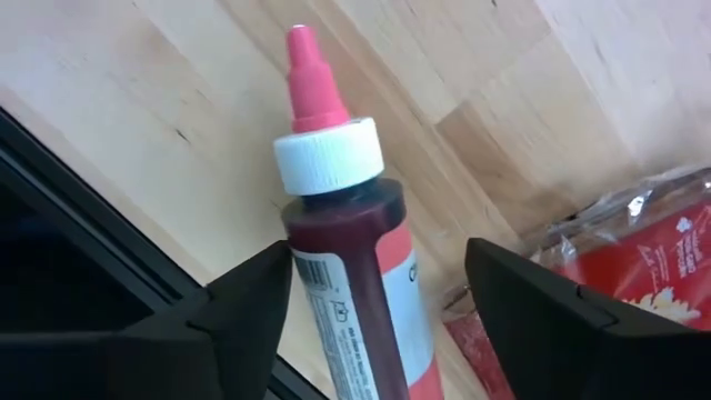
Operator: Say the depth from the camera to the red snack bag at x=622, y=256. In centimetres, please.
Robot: It's about 11.4 cm away.
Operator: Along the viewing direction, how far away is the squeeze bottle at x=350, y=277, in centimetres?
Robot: Its depth is about 8.5 cm.
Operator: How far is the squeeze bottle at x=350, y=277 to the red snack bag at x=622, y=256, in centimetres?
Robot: Best guess: 9.1 cm.
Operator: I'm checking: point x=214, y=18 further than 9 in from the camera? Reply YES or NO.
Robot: NO
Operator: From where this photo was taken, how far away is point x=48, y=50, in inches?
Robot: 4.3 in or so.
